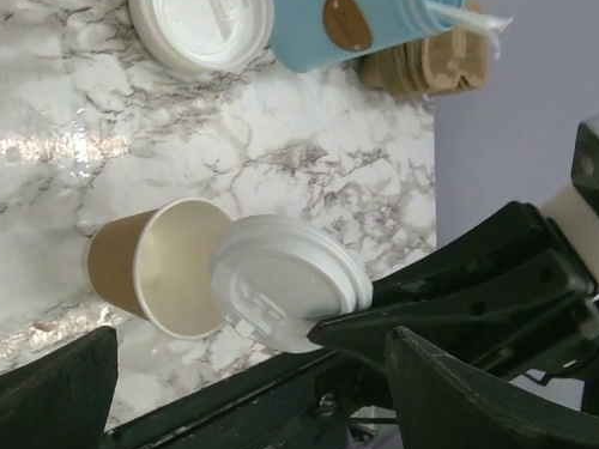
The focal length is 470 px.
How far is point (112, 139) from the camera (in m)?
0.342
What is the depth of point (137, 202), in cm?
36.1
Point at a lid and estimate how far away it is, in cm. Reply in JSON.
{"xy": [276, 279], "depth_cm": 23.9}
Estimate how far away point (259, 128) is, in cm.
45.4
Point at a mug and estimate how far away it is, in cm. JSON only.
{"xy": [364, 22], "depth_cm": 39.3}
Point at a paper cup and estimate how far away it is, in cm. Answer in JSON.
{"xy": [126, 264], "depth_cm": 27.3}
